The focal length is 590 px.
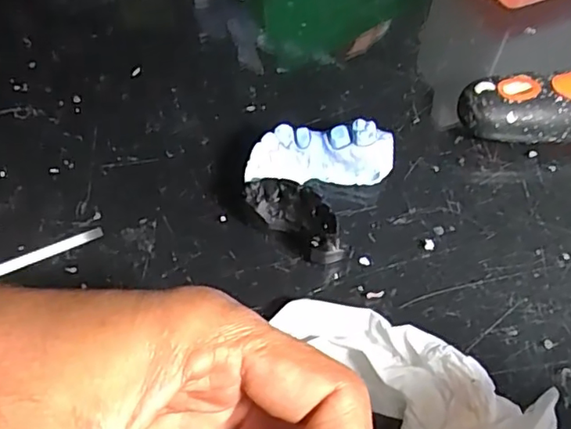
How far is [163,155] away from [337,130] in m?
0.079

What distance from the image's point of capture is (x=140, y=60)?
29.3cm

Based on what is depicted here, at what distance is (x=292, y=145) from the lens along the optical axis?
247mm

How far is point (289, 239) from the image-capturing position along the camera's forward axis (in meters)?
0.241

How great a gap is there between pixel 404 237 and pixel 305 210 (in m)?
0.044

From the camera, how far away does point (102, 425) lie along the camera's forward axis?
13.5 cm

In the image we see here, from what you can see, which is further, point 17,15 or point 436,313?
point 17,15

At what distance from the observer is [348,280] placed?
234 millimetres

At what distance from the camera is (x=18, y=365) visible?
13.2cm

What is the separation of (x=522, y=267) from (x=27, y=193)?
8.26 inches

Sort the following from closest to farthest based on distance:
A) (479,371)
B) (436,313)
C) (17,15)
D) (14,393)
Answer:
(14,393) < (479,371) < (436,313) < (17,15)

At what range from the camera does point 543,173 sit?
261 millimetres

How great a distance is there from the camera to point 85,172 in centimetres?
26.0

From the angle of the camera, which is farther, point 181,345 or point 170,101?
point 170,101

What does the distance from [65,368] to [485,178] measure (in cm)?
19.3

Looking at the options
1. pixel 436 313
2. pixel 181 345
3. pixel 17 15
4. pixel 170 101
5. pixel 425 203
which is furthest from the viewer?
pixel 17 15

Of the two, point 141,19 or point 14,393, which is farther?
point 141,19

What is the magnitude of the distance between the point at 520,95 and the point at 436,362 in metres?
0.122

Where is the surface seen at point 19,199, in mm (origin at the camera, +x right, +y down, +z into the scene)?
(-114, -7, 251)

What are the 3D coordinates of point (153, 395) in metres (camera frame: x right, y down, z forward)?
(-0.032, 0.044, 0.143)

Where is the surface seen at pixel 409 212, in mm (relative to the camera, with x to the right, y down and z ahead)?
(53, -1, 249)

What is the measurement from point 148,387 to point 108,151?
0.479ft

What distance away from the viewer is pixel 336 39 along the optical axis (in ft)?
1.318
